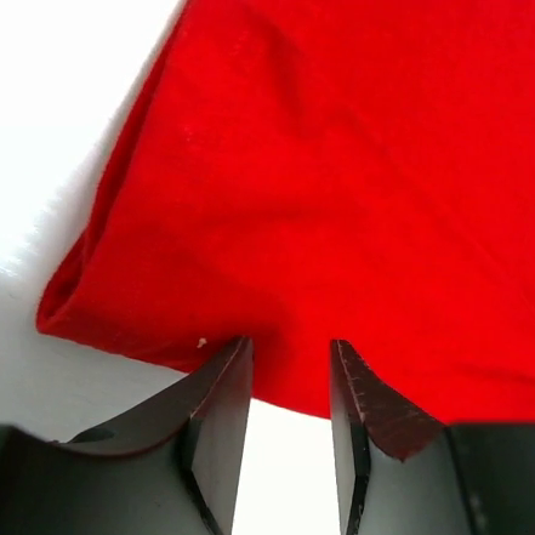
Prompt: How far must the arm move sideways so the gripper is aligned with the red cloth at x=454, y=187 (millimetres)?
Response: My estimate is 70 millimetres right.

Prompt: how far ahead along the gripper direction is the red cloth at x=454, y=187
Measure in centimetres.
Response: Estimated 8.7 centimetres.

